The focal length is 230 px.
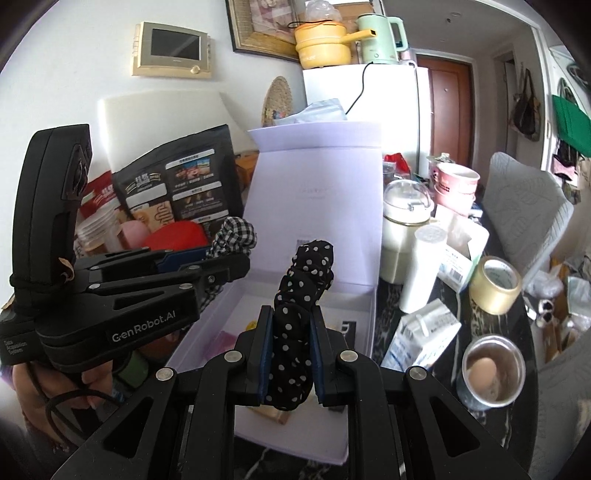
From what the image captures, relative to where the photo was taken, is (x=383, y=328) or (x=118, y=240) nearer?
(x=118, y=240)

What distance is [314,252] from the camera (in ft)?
0.425

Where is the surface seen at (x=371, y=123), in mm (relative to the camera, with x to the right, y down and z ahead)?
(123, -195, 289)

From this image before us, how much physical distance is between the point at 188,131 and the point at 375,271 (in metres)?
0.499

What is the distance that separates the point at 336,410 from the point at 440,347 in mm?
131

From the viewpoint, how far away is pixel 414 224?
282 mm

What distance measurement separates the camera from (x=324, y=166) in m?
0.349

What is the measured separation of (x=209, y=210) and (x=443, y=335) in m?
0.355

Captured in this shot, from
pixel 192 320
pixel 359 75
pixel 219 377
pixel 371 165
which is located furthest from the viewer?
pixel 359 75

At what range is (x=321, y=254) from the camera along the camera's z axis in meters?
0.129

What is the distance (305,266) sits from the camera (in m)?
0.125

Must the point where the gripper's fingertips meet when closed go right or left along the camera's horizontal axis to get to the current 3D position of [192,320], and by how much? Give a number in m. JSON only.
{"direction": "left", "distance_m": 0.049}

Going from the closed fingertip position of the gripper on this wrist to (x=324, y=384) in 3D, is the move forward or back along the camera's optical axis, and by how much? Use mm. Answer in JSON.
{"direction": "back", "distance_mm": 61}

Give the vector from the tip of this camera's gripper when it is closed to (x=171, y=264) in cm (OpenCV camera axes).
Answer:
(-9.0, -2.8, 2.4)

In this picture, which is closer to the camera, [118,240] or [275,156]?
[118,240]

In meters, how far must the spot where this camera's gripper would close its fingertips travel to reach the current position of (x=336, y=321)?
0.207

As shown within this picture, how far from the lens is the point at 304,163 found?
36.2 centimetres

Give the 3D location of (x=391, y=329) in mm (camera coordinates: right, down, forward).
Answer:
(146, 111, 293)

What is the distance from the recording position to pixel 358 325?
303 mm

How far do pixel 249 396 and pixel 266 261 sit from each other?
282 mm

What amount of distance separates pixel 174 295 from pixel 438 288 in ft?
1.295

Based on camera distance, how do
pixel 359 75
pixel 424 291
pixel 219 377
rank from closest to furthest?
pixel 219 377, pixel 424 291, pixel 359 75

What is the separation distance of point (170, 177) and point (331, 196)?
262 mm

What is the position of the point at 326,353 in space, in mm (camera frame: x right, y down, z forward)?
(14, 39, 81)

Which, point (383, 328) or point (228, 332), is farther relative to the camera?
point (228, 332)

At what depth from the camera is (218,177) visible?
13.11 inches

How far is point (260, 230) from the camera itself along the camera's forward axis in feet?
1.173
